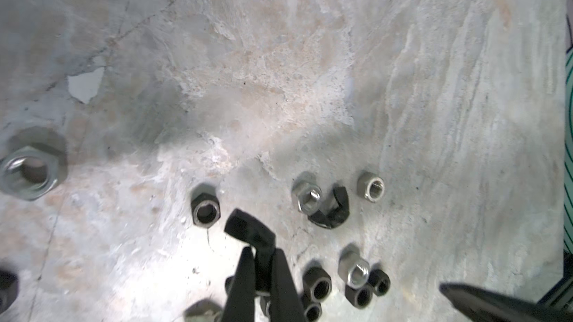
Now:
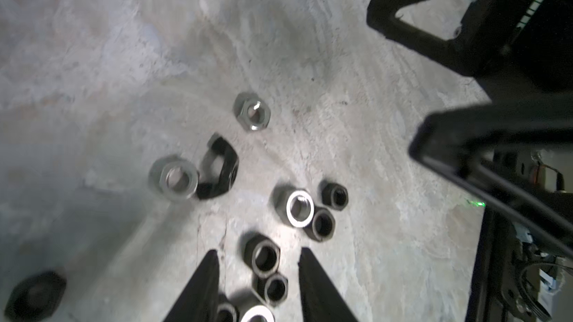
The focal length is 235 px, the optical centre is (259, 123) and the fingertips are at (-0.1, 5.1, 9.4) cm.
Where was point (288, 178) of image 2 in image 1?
[359, 245]
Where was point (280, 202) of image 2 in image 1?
[346, 258]
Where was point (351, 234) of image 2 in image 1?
[369, 315]
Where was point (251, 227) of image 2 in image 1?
[319, 259]
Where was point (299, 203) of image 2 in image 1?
[357, 269]
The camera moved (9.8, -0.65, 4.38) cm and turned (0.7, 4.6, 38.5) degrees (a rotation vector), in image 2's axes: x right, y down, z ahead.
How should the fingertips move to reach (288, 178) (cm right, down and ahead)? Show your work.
Same point in image 1: (359, 245)
Lens distortion: small
Without the rotation = (359, 245) rotated by (-0.7, -4.6, -38.5) degrees = (391, 164)
Disparity in x = 391 − 288 = 103 px
Pixels from centre = 391 − 259 = 132 px
Depth = (focal length × move right − pixels from centre × move ahead) / disparity = (235 × 9.8 − 132 × 4.38) / 103 = (2303 − 578.16) / 103 = 1724.84 / 103 = 16.7 cm
Right of the camera ≈ 2.1 cm
Down from the camera ≈ 3.7 cm
From the fingertips = (right, down, depth) − fingertips = (2.1, 3.7, 16.7) − (-0.1, 5.1, 9.4) = (2.2, -1.4, 7.3) cm
Is that point where the fingertips would close? no
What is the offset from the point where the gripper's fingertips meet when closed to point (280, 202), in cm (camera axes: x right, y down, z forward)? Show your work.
Same point in image 1: (346, 258)
Lens distortion: small
Without the rotation = (346, 258) rotated by (-0.7, -4.6, -38.5) degrees = (390, 181)
Disparity in x = 390 − 280 = 110 px
Pixels from centre = 390 − 259 = 131 px
Depth = (focal length × move right − pixels from centre × move ahead) / disparity = (235 × 9.8 − 131 × 4.38) / 110 = (2303 − 573.78) / 110 = 1729.22 / 110 = 15.7 cm
Right of the camera ≈ 1.4 cm
Down from the camera ≈ 4.9 cm
From the fingertips = (right, down, depth) − fingertips = (1.4, 4.9, 15.7) − (-0.1, 5.1, 9.4) = (1.5, -0.2, 6.3) cm
Is that point where the fingertips would close? no
